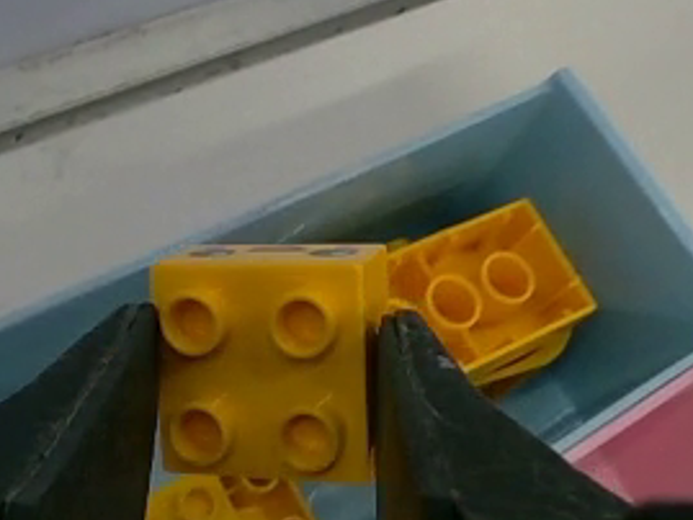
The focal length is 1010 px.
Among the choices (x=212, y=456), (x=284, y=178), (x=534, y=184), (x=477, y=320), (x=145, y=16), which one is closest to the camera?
(x=212, y=456)

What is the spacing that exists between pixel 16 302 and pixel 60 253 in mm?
18

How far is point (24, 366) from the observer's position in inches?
7.92

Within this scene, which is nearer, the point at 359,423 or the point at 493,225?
the point at 359,423

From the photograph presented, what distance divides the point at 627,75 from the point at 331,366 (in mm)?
247

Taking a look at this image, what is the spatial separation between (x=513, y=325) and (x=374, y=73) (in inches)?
4.72

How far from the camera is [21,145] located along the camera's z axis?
11.15 inches

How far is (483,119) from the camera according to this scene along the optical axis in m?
0.234

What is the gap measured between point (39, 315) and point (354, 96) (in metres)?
0.154

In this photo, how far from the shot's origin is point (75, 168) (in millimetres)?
278

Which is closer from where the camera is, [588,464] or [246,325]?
[246,325]

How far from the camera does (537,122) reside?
0.250 m

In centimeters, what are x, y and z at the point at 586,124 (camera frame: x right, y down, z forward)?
(5.6, -3.2, 24.0)

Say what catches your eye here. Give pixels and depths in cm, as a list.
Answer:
- narrow teal container [632, 212]: 23.8 cm
- yellow four-stud lego [271, 366]: 13.9 cm

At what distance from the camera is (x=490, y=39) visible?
34.0 centimetres

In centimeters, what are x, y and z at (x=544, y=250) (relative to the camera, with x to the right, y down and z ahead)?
(4.6, -0.2, 23.9)

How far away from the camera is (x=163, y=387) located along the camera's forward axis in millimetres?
141

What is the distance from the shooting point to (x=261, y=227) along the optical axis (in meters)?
0.215
